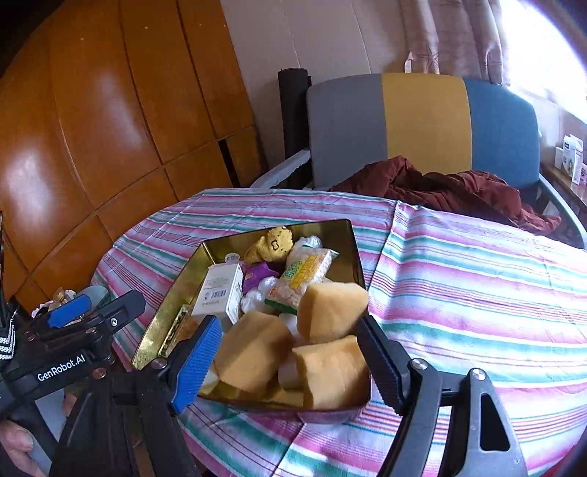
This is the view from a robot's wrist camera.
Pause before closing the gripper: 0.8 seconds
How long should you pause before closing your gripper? I should pause for 0.8 seconds.
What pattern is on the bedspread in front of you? Multicoloured stripes
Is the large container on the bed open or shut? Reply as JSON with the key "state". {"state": "open"}
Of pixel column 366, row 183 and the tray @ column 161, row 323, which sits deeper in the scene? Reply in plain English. Pixel column 366, row 183 is further away.
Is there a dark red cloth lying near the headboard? Yes, there is.
